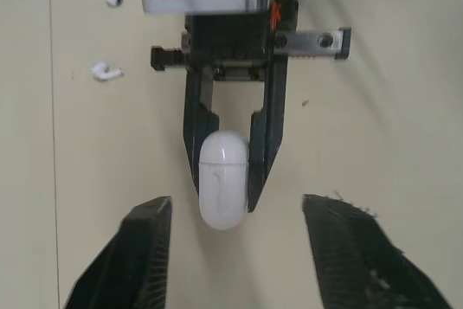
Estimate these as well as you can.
The estimated length of the case is 4.5 cm.
In reality, the case is 2.2 cm wide.
